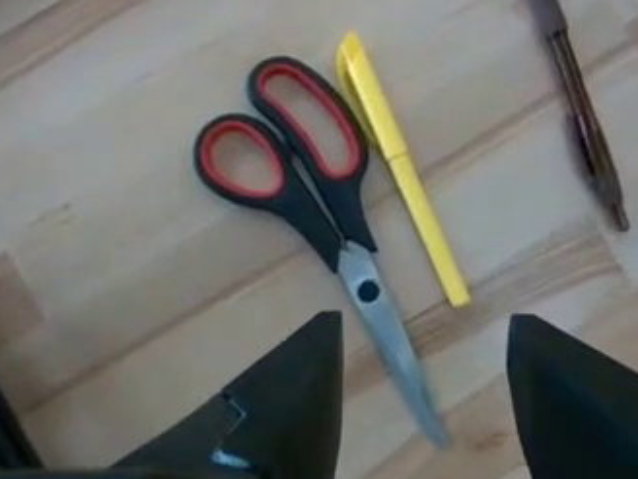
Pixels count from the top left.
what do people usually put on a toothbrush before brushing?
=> Toothpaste
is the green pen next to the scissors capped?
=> That pen is yellow, and it looks capped
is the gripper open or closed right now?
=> The gripper is open.
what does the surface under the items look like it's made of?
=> Wood, or a wood-look finish
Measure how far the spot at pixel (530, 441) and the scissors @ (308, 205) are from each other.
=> Looks like 20.8 cm.
